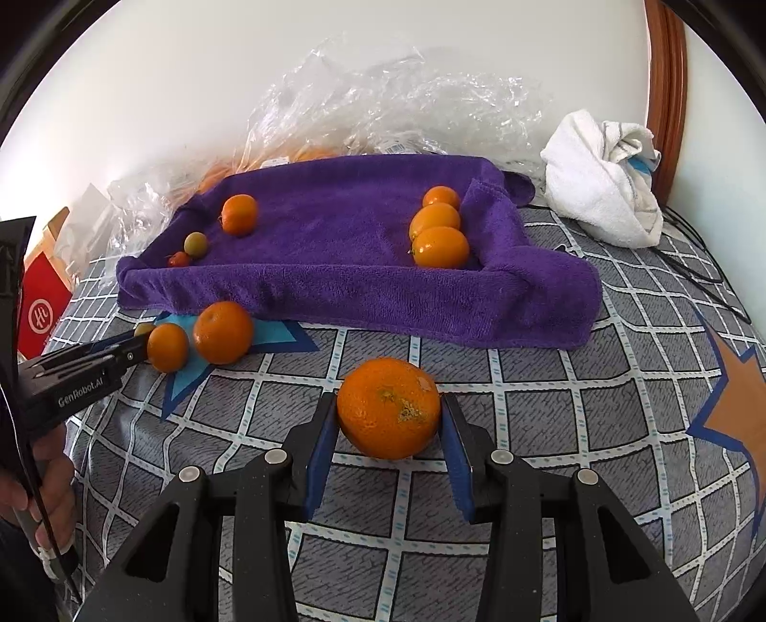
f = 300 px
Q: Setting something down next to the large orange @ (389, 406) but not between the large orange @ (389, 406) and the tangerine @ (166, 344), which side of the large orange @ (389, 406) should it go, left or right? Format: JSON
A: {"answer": "right"}
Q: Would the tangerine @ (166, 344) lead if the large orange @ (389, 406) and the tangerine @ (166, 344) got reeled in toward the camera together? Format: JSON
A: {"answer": "no"}
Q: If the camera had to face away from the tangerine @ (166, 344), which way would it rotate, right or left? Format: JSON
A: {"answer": "right"}
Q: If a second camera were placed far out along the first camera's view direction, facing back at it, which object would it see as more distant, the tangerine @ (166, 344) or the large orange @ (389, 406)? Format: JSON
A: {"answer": "the large orange"}
